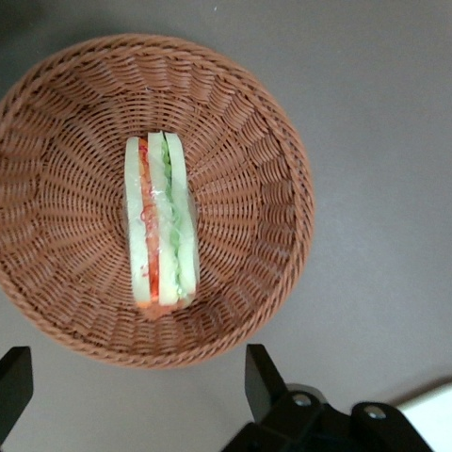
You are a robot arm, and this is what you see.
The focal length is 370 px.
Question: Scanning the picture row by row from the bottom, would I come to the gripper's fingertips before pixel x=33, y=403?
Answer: no

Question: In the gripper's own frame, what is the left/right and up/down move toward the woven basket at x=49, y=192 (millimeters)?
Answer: 121 to the left and 57 up

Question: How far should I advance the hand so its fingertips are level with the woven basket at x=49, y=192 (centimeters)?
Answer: 20.0

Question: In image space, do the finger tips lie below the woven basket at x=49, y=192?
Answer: yes

